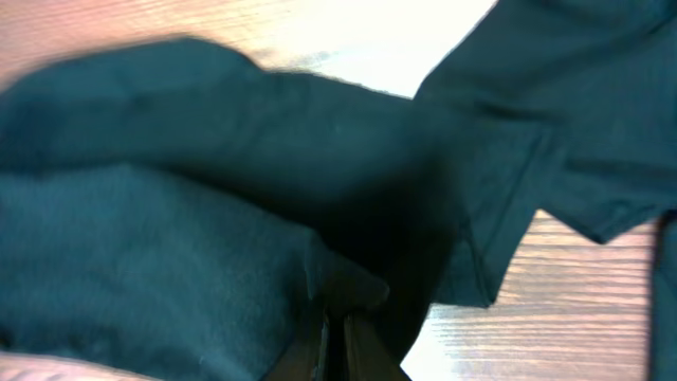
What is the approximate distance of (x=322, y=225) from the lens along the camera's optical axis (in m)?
0.257

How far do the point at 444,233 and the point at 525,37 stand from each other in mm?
131

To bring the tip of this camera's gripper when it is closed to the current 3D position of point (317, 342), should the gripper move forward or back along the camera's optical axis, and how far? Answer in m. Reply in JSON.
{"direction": "back", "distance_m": 0.029}

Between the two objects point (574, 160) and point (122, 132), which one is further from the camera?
point (122, 132)

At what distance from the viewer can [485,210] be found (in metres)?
0.226

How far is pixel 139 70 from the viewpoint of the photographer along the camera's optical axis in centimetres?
26.1

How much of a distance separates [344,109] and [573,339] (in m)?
0.223

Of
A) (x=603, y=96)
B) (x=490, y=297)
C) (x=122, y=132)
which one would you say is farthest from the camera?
(x=122, y=132)

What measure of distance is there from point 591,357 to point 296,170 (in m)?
0.242

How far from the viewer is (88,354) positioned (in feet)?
1.063

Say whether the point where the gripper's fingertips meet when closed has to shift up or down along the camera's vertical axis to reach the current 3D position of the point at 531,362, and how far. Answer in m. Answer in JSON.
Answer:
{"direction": "down", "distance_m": 0.089}

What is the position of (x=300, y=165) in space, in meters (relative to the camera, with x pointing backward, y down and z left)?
(-0.251, -0.017, 0.025)

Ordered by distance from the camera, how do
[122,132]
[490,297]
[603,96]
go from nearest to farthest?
[603,96]
[490,297]
[122,132]

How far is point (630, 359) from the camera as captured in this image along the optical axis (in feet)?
0.747

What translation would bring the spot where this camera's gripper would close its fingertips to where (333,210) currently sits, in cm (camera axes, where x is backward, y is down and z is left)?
(-15.8, -1.9, 0.1)

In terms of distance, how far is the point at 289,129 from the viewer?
0.812 feet

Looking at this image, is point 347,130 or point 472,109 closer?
point 472,109

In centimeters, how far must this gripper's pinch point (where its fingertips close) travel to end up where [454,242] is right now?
16.0

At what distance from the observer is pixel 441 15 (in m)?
0.217

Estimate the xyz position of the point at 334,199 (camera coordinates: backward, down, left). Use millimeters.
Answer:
(-251, 8, 1)

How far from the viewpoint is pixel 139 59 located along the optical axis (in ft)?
0.851

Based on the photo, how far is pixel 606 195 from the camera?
0.207 metres

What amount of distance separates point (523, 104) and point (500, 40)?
4.1 cm

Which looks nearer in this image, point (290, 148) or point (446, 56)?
point (446, 56)

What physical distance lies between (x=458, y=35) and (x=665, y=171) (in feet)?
0.476

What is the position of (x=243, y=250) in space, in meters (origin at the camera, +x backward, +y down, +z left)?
(-0.258, 0.046, 0.069)

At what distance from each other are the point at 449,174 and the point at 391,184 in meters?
0.039
